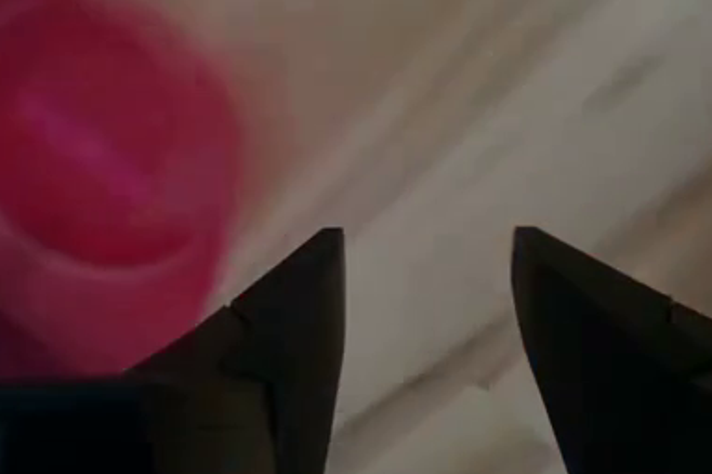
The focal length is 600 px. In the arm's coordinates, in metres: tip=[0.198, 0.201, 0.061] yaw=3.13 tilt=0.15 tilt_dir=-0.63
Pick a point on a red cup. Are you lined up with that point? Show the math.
Red cup: pixel (12, 136)
Spot straight below the gripper: (443, 161)
Gap right in the image ≈ -0.133 m
Gap up in the image ≈ 0.005 m
Image right, in the arm's axes = (cos(yaw), sin(yaw)) = (cos(3.13), sin(3.13)) = (-1.000, 0.012)
Image up, in the arm's axes = (-sin(yaw), cos(yaw)) = (-0.012, -1.000)
Move = gap right × image right + gap up × image up = -0.133 × (-1.000, 0.012) + 0.005 × (-0.012, -1.000) = (0.133, -0.007) m
Goal = tip + move = (0.198, 0.201) + (0.133, -0.007) = (0.331, 0.194) m
Length of the move = √(0.133² + (-0.007)²) = 0.133 m
Lined up (within 0.02 m)? 0.133 ≥ 0.02, so no
